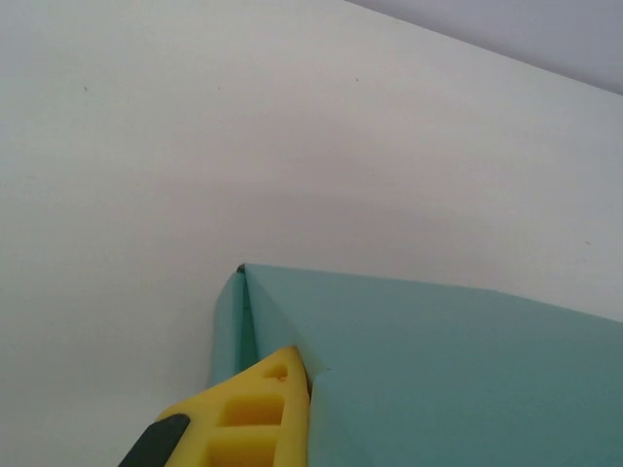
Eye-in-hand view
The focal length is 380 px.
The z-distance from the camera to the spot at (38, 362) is 6.0 inches.
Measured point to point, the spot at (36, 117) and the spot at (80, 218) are 2.5 inches apart.
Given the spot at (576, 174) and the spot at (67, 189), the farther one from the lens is the spot at (576, 174).
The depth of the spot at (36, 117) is 7.8 inches.
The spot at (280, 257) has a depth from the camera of 8.4 inches.
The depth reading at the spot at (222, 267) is 7.8 inches.
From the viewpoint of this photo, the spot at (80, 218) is 7.2 inches away.
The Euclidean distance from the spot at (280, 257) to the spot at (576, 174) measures 12.6 inches.
